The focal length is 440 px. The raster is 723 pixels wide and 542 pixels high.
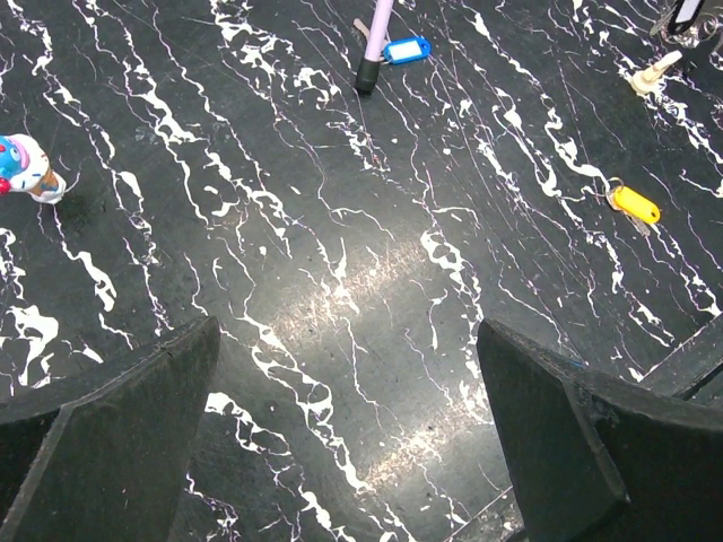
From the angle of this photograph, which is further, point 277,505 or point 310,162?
point 310,162

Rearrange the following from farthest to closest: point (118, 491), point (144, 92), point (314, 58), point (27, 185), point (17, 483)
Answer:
point (314, 58), point (144, 92), point (27, 185), point (118, 491), point (17, 483)

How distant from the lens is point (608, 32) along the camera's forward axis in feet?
1.534

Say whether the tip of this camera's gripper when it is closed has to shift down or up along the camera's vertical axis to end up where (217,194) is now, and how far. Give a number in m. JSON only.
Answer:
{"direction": "up", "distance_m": 0.084}

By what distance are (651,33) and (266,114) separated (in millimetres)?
426

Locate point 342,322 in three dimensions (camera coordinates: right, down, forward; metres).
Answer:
(-0.008, 0.038, 0.351)

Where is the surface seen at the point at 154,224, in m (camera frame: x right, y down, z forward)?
(-0.159, -0.041, 0.353)

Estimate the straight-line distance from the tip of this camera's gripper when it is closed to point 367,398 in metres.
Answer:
0.204

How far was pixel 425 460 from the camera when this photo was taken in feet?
1.086

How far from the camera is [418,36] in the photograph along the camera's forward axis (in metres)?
0.435

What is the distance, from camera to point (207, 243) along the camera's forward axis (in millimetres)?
354

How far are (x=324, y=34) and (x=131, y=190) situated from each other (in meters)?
0.232

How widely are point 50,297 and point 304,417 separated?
0.211 meters

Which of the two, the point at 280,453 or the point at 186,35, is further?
the point at 186,35

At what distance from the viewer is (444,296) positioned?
367 millimetres

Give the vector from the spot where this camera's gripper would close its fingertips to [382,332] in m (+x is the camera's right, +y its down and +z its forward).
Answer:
(0.025, 0.028, 0.203)

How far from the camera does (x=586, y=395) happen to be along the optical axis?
82mm

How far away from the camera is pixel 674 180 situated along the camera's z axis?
0.427 m

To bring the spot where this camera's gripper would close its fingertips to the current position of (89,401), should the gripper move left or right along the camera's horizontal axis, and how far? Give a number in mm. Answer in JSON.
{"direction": "left", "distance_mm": 45}

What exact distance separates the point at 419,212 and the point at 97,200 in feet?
0.869

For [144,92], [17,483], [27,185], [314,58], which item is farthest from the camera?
[314,58]

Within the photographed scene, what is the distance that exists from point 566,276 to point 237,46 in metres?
0.363

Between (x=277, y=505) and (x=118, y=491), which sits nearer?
(x=118, y=491)

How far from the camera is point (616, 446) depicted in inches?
2.83

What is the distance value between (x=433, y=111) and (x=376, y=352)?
0.231 meters

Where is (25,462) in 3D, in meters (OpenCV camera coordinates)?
(-0.046, 0.026, 0.061)

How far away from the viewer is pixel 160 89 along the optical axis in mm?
385
